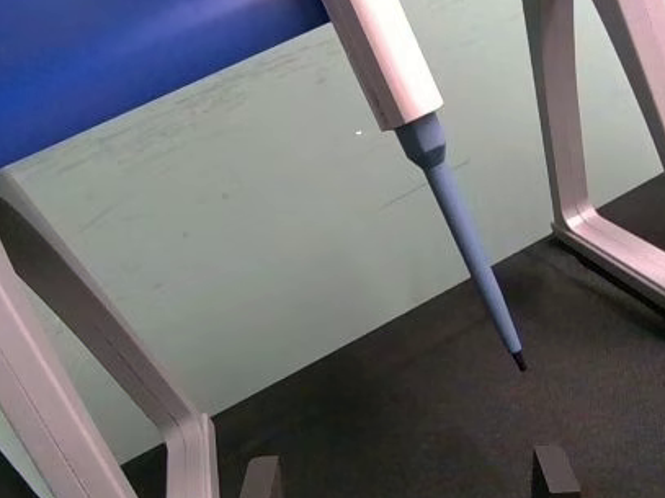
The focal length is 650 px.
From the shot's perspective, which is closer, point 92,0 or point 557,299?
point 92,0

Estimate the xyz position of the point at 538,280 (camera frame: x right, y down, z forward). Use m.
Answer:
(0.130, 0.020, 0.397)

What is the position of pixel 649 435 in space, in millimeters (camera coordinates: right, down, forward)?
(137, 81, 271)

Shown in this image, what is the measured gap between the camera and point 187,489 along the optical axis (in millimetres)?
357

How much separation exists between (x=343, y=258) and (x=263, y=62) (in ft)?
0.761

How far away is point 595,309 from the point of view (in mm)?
352

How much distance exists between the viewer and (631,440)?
0.273 m

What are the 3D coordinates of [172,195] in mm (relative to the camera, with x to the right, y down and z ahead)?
(-159, -55, 658)

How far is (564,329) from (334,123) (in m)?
0.393

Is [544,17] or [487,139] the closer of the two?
[544,17]

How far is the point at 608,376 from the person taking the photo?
30.8 cm

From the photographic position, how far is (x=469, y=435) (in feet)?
1.036

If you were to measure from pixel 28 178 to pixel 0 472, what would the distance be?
0.280 metres

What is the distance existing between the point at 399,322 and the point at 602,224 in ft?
0.473

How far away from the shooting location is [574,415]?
298mm

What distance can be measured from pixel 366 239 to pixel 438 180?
49.2 centimetres

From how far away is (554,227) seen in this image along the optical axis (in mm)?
420

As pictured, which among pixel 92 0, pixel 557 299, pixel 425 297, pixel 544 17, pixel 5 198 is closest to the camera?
pixel 92 0

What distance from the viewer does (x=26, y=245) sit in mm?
298

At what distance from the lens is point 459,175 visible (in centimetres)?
73.7

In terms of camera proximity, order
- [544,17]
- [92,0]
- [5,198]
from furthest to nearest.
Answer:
[544,17]
[5,198]
[92,0]

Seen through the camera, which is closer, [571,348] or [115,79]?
[115,79]

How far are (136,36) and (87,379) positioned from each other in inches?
21.41
